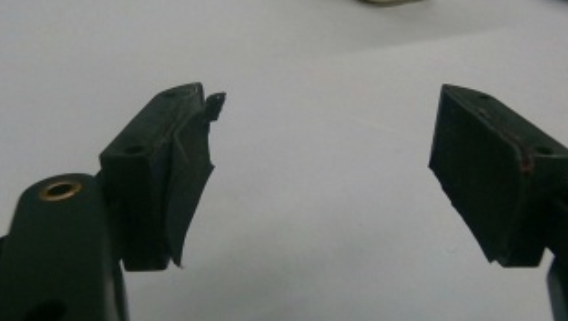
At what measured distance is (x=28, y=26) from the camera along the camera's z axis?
0.740 ft

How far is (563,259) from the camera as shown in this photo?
0.073 metres

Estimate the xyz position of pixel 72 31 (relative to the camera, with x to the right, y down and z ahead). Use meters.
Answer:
(-0.121, -0.074, 0.227)

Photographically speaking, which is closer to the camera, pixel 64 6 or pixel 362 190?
pixel 362 190

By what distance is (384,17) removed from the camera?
0.284 m

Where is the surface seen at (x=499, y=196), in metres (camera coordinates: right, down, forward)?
(0.046, 0.008, 0.082)

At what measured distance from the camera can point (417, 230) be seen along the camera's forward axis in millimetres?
163

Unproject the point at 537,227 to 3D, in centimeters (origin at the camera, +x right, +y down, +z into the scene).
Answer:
(5.2, 1.4, 7.9)

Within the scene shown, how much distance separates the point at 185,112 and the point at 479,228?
74 millimetres

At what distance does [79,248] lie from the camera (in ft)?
0.206

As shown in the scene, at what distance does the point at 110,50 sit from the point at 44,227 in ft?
0.586

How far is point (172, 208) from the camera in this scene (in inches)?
3.35

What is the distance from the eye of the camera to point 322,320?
0.444ft

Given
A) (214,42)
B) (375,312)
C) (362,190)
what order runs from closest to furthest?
1. (375,312)
2. (362,190)
3. (214,42)

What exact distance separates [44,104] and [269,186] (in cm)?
11.2

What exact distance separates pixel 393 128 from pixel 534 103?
0.104m

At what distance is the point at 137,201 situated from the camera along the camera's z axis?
7.9 centimetres

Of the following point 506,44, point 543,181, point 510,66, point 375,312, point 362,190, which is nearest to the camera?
point 543,181

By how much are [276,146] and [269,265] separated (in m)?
0.060

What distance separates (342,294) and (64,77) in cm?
16.9

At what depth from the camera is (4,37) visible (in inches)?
8.52

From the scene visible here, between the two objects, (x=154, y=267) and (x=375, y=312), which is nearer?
(x=154, y=267)

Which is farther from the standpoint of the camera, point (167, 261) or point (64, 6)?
point (64, 6)
